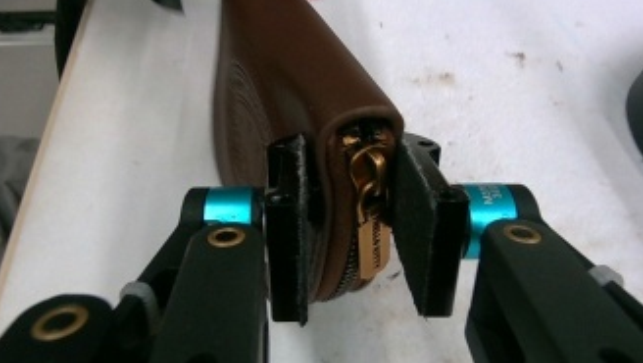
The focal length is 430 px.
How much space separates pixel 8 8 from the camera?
1.409 m

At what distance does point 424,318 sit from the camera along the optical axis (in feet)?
0.511

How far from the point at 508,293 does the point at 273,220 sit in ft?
0.138

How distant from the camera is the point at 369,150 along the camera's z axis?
99 mm

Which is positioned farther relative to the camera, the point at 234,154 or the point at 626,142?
the point at 626,142

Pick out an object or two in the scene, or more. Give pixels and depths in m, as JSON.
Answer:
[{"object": "pouch", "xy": [283, 67], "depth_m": 0.108}]

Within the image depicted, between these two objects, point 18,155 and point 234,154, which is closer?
point 234,154

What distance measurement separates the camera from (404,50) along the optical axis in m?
0.254

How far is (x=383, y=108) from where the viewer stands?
98mm

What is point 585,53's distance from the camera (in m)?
0.255

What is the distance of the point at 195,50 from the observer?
0.252 meters

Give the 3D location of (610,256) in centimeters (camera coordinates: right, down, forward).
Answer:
(11.7, 3.0, 17.3)

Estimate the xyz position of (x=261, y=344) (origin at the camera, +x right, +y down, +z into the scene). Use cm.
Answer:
(-0.8, 2.0, 5.3)

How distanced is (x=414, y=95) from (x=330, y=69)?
0.135m

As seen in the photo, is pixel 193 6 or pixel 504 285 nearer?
pixel 504 285

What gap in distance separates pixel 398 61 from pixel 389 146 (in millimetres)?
161

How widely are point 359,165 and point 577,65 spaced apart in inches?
8.38

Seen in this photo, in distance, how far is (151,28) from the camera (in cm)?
26.5
